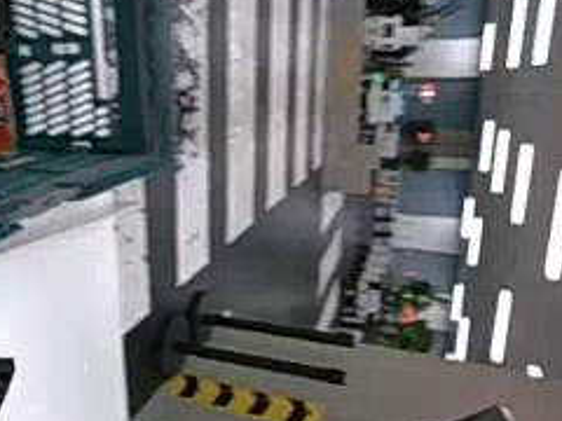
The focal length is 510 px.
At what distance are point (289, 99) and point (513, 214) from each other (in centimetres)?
533.3

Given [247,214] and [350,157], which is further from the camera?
[350,157]

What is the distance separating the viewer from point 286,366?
2.427m

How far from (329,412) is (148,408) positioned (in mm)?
879

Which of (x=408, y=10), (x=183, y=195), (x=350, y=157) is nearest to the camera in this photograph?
(x=183, y=195)

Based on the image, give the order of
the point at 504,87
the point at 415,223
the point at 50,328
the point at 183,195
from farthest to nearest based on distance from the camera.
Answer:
the point at 415,223 → the point at 504,87 → the point at 183,195 → the point at 50,328

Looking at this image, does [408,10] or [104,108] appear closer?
[104,108]

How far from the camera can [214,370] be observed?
272.6 centimetres

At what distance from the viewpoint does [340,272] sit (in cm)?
951.8

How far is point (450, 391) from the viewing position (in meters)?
2.752

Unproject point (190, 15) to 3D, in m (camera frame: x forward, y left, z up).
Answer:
(2.480, 0.451, 0.977)

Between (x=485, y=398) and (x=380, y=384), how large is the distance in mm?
504

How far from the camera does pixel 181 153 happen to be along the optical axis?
2534 mm

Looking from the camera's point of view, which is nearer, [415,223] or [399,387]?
[399,387]

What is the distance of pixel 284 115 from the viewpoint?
4450 mm

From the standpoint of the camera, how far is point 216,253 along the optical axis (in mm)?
3160

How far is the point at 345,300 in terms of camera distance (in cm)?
1025.1

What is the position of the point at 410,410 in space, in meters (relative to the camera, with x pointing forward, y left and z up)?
(2.585, -0.618, -0.974)

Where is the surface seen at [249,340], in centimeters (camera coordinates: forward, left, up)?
(325.9, 21.1, -83.1)

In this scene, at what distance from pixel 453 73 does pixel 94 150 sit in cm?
1406.9

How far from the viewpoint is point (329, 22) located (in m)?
6.032

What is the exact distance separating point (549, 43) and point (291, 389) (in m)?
6.801

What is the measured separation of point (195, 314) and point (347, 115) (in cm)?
520.4
